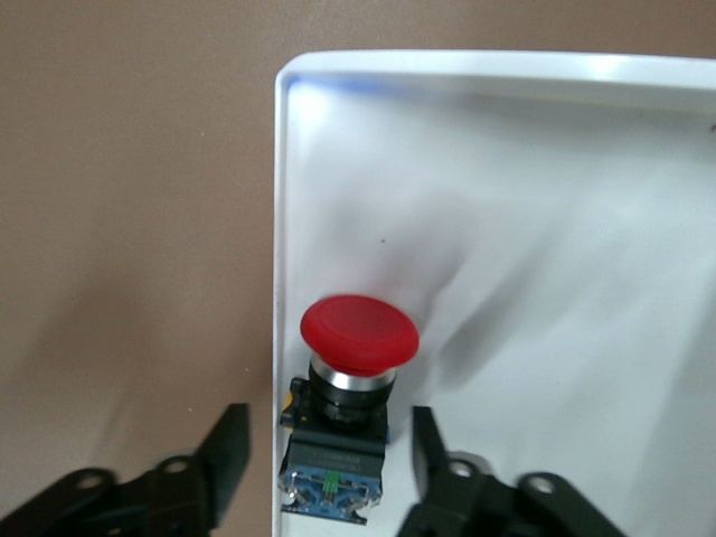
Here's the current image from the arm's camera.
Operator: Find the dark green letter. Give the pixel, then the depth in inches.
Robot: No dark green letter visible.
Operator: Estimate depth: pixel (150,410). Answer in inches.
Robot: 13.9 in.
